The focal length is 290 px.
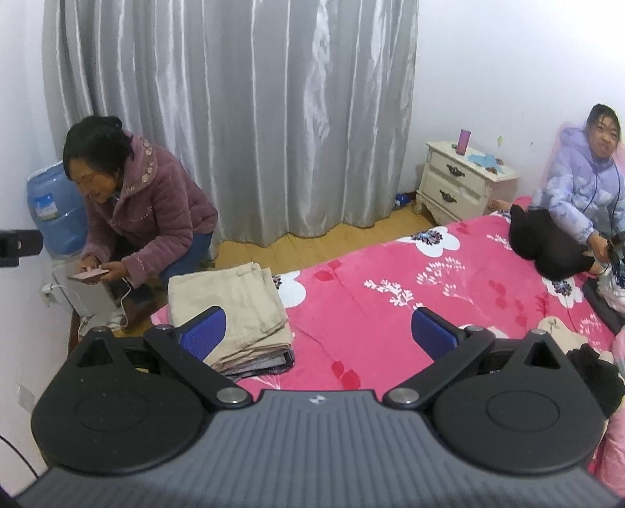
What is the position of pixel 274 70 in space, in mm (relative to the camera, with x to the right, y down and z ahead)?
(-207, -793, 1147)

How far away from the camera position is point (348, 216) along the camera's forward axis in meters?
1.819

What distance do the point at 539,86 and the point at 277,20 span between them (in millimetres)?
1472

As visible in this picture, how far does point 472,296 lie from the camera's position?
768 mm

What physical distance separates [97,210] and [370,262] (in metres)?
0.923

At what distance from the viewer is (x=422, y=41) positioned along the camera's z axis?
1439mm

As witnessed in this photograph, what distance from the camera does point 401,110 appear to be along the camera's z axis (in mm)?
1561

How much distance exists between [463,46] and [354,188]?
1.216 metres

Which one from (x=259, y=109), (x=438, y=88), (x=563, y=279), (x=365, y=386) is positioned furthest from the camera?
(x=438, y=88)

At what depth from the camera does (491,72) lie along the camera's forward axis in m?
1.341

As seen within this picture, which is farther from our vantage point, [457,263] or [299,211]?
[299,211]

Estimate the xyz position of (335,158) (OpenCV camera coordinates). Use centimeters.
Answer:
(8.9, -47.8, 156.4)

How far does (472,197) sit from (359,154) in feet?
2.303

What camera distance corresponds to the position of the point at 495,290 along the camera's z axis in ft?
2.581

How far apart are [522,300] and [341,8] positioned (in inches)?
57.43

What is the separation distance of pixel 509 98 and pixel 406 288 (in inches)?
58.64

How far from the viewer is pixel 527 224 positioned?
97.9 centimetres

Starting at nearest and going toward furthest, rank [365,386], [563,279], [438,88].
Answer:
[365,386]
[563,279]
[438,88]

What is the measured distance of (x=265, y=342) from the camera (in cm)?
51.8

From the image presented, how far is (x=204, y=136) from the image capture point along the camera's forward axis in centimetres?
123.3

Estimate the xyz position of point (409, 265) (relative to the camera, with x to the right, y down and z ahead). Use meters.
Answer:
(0.272, 0.061, 0.857)

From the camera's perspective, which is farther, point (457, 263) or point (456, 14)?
point (456, 14)
